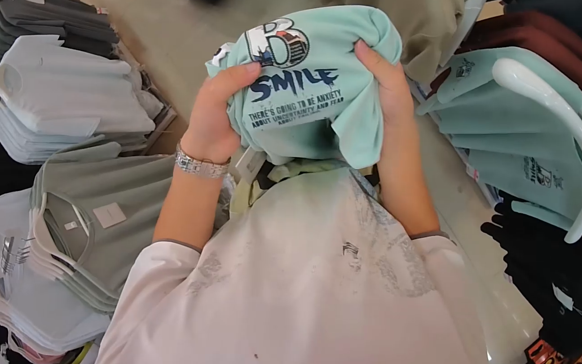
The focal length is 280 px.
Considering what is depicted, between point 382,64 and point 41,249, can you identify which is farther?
point 41,249

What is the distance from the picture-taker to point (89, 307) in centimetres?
50.7

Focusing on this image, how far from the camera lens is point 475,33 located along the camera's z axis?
0.465 metres

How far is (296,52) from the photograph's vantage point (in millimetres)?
218

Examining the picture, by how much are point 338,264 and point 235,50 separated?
228 millimetres

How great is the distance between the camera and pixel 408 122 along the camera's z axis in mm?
275

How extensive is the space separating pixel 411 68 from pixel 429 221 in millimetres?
322

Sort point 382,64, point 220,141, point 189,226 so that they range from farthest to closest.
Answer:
1. point 189,226
2. point 220,141
3. point 382,64

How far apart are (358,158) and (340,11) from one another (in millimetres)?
161

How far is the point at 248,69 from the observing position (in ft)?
0.737

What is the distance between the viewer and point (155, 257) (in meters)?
0.331

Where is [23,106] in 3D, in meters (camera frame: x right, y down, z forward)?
(-0.744, -0.187, 0.474)

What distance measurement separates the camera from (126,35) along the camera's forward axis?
1491mm

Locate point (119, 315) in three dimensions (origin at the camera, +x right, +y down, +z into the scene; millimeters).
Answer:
(-194, 166, 251)

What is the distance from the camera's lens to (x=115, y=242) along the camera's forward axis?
587mm

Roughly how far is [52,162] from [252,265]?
636 millimetres

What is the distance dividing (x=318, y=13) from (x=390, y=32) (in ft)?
0.238

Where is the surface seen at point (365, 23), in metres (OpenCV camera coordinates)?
(0.074, -0.146, 0.222)

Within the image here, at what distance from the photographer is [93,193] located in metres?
0.602

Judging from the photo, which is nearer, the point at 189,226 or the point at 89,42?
the point at 189,226

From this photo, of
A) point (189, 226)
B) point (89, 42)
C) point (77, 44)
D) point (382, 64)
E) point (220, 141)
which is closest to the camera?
point (382, 64)

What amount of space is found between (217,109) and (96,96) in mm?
792
